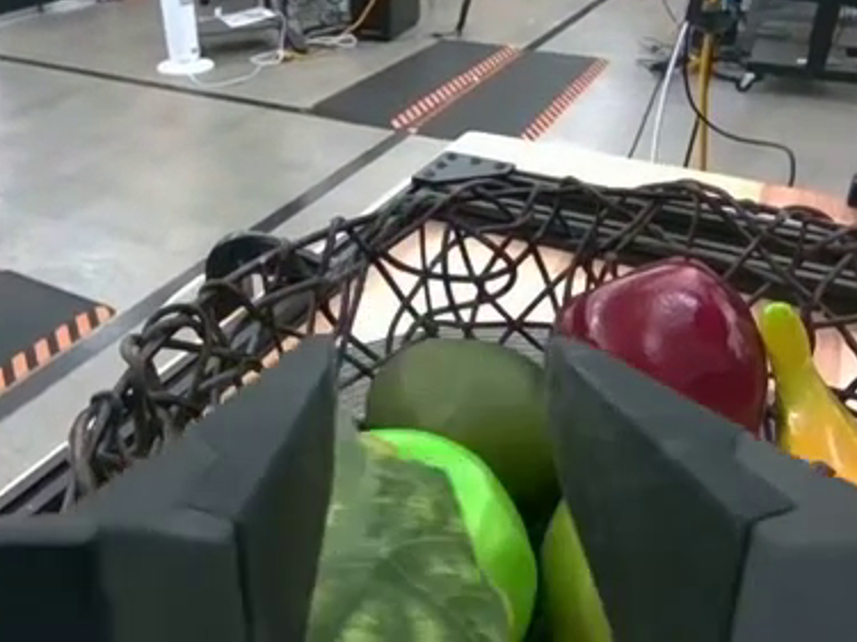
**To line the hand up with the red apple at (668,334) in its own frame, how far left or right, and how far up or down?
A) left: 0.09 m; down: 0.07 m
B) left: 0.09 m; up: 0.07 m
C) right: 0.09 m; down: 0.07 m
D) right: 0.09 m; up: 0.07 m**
C

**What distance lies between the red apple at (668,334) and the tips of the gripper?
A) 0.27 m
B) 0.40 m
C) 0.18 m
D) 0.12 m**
C

